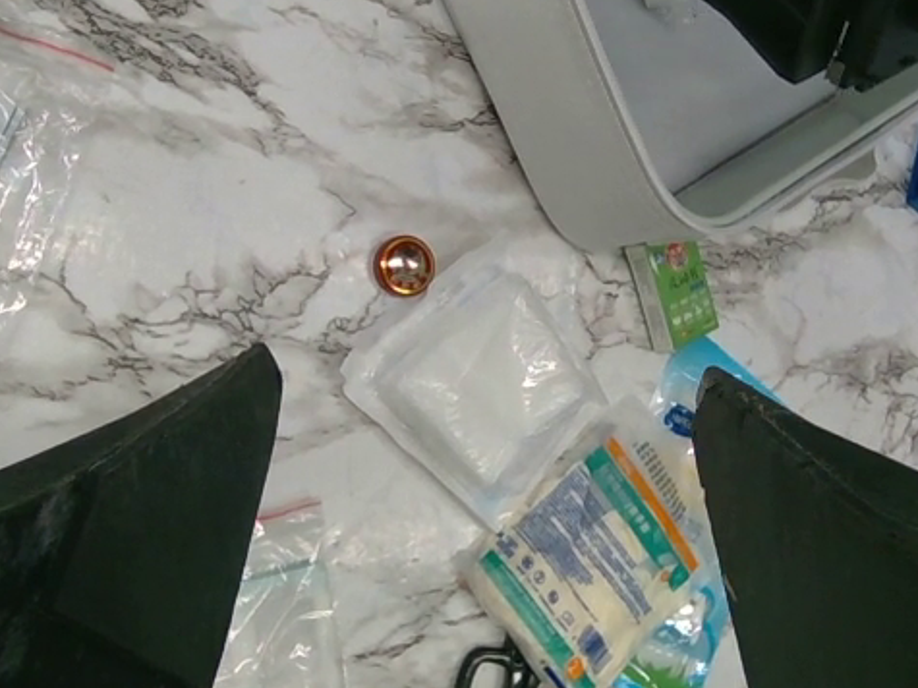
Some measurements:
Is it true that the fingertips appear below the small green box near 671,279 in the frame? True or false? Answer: True.
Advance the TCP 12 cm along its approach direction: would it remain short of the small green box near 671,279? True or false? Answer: True.
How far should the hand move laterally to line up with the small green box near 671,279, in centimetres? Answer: Right 8.9 cm.
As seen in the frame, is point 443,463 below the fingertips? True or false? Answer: True.
